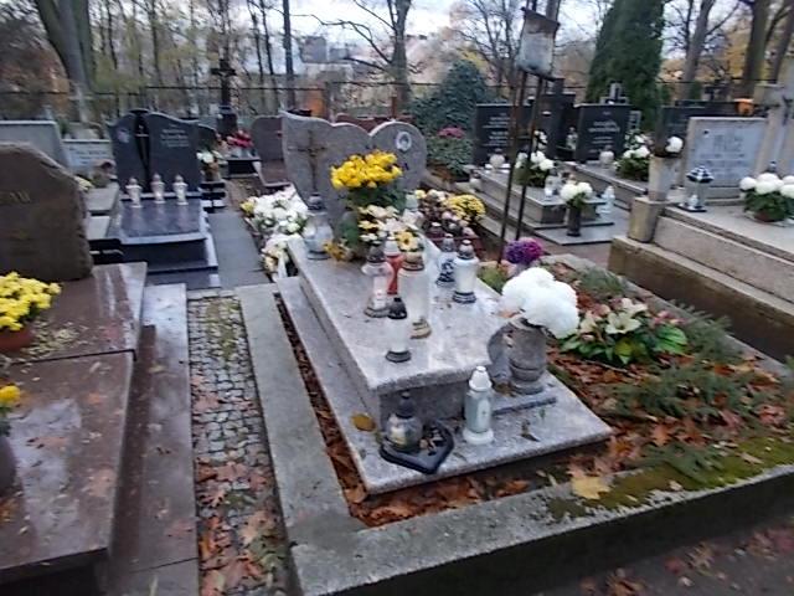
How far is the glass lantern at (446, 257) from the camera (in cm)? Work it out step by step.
Endpoints: (449, 233), (444, 287)
Real size ≈ 27.4 cm
Size in pixels = √((449 - 444)² + (287 - 233)²) = 54 px
Focal length ≈ 600 px
Depth = focal length × real size / size in pixels = 600 × 27.4 / 54 = 304.4 cm
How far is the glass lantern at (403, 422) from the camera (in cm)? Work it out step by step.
Endpoints: (408, 391), (398, 451)
Real size ≈ 22.3 cm
Size in pixels = √((408 - 398)² + (451 - 391)²) = 61 px
Depth = focal length × real size / size in pixels = 600 × 22.3 / 61 = 219.3 cm
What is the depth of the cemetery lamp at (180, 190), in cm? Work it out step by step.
Endpoints: (177, 175), (183, 205)
Real size ≈ 24.7 cm
Size in pixels = √((183 - 177)² + (205 - 175)²) = 31 px
Depth = focal length × real size / size in pixels = 600 × 24.7 / 31 = 478.1 cm
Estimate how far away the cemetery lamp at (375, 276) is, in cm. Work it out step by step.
Endpoints: (377, 244), (377, 317)
Real size ≈ 27.9 cm
Size in pixels = 317 - 244 = 73 px
Depth = focal length × real size / size in pixels = 600 × 27.9 / 73 = 229.3 cm
